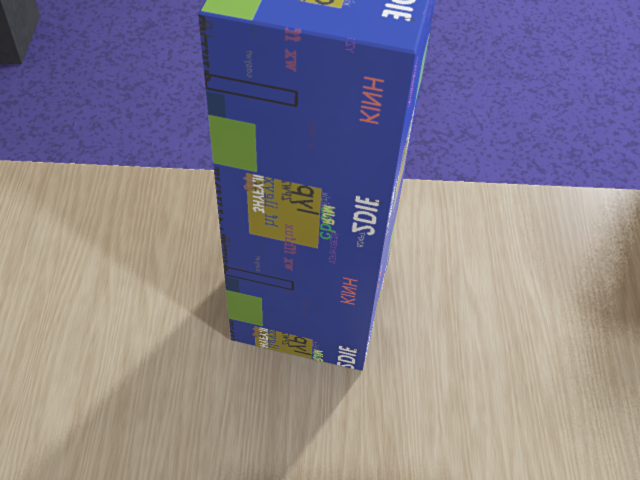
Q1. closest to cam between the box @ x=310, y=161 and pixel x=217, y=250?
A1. box @ x=310, y=161

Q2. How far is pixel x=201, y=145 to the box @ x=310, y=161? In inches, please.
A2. 47.6

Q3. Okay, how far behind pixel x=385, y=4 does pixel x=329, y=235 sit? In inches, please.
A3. 2.6

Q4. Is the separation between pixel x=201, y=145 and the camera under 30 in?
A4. no

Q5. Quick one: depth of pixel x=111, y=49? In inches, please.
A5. 63.8

